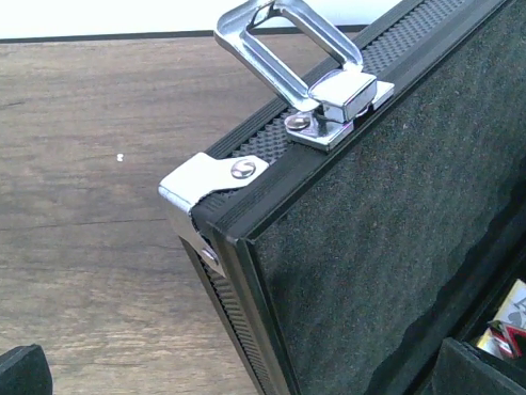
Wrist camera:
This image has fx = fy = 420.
Query: If the frame were rotated by two half-turns, where would the silver handle sit relative to the silver latch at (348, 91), right or left?
A. left B. right
Result: A
Query: If the silver handle is going to bump into the silver latch by moving sideways, it has to move which way in the picture, left or right?
A. left B. right
Result: B
